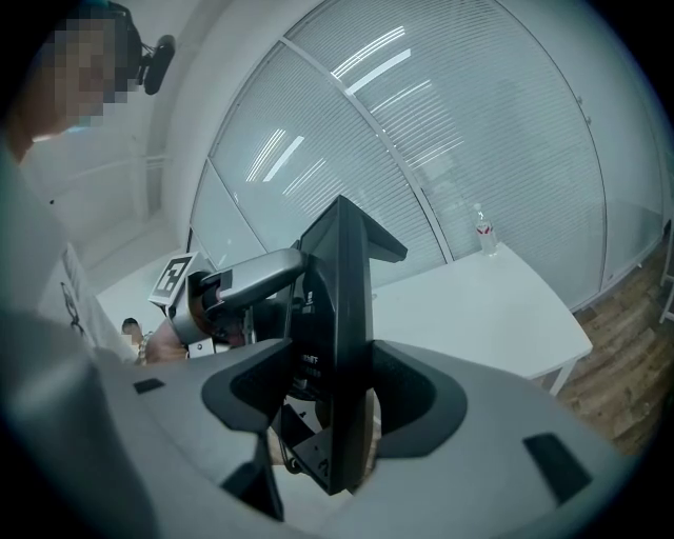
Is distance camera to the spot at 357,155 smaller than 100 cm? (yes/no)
yes
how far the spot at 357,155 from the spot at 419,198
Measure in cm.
~36.5 cm
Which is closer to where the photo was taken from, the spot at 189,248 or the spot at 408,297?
the spot at 408,297
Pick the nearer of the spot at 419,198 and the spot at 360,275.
the spot at 360,275
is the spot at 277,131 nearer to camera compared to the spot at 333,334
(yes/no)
no
